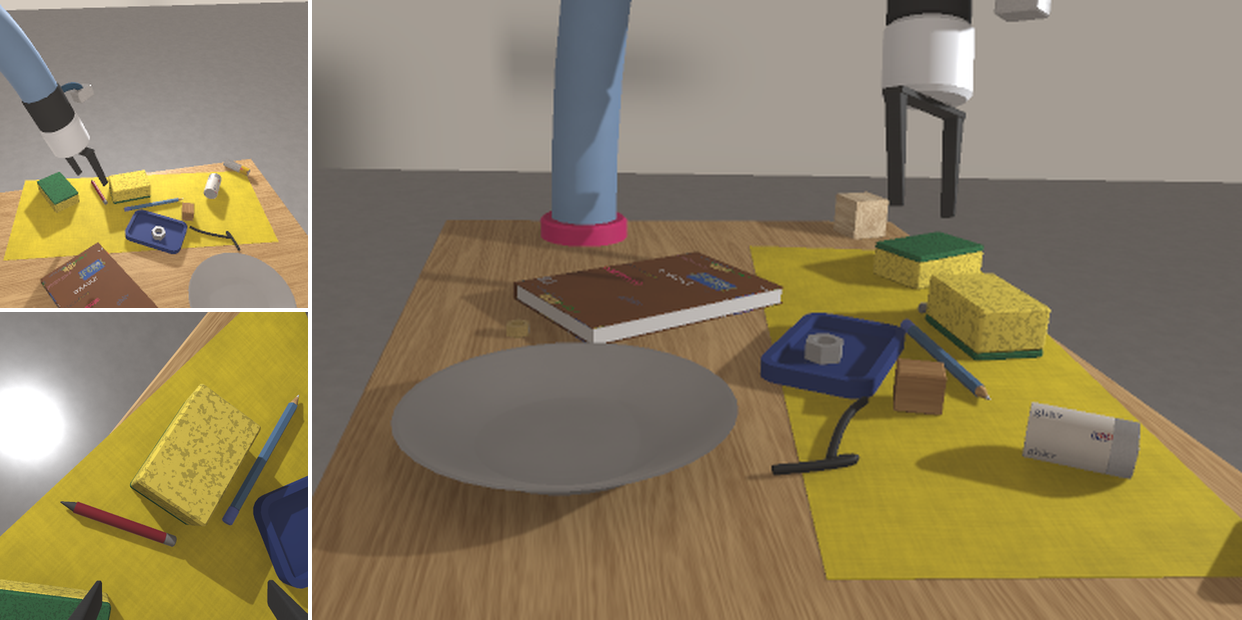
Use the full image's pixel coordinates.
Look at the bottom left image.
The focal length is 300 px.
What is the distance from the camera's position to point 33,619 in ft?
0.62

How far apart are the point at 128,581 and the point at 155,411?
140 millimetres

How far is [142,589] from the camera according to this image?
0.777ft

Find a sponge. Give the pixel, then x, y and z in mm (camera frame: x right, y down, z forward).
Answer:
(196, 457), at (31, -6, 219)

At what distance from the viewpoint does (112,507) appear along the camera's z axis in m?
0.24

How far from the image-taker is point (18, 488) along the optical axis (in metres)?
0.92

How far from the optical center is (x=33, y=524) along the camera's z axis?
22.8 centimetres

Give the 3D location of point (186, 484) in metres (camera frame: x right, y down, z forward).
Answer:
(0.023, 0.013, 0.214)

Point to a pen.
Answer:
(120,522)

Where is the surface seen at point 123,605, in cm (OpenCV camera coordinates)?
(-2.3, 10.6, 23.2)

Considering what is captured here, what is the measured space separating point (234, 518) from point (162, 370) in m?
0.14

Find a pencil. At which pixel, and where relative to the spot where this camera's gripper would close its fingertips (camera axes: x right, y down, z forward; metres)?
(260,462), offset (0.077, -0.069, 0.105)

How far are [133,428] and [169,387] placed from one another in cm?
5.0

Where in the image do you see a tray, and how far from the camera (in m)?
[299, 527], 0.270 m

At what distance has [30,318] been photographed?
1008 mm

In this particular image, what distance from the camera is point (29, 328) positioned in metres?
1.00

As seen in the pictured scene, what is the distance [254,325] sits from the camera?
298mm

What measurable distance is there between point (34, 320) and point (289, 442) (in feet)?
3.29
